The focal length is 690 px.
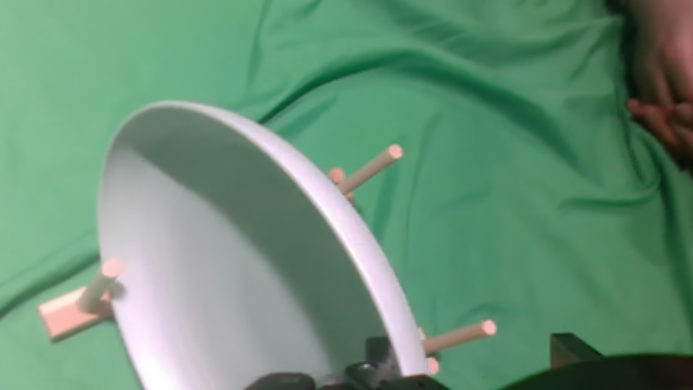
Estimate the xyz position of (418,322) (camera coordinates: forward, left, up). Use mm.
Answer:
(491, -51, -91)

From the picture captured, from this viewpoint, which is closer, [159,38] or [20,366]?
[20,366]

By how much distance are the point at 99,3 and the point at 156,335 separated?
0.236m

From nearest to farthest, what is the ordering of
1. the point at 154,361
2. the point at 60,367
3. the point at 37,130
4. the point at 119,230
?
the point at 119,230 → the point at 154,361 → the point at 60,367 → the point at 37,130

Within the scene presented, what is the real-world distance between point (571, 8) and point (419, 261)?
1.155 feet

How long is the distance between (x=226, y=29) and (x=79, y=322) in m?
0.230

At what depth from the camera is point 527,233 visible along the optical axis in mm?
568

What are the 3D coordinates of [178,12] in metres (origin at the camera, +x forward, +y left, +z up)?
(0.484, 0.117, 0.127)

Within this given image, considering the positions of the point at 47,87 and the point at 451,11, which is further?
the point at 451,11

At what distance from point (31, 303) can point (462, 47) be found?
0.391 meters

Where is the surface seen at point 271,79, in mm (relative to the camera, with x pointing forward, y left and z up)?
(494, 53, 82)

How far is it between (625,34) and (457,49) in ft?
0.794

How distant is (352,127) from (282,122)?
0.058 meters

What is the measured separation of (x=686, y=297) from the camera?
61.9 cm

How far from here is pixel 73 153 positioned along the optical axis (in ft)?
1.376

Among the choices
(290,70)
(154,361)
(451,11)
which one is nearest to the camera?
(154,361)

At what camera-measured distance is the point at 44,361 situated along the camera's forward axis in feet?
1.235

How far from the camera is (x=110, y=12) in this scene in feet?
1.512

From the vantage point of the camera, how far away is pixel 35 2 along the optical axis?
440mm

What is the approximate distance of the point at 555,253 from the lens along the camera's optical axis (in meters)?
0.574

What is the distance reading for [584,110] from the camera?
2.120 feet

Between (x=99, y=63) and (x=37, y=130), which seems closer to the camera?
(x=37, y=130)

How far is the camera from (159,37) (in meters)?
0.471
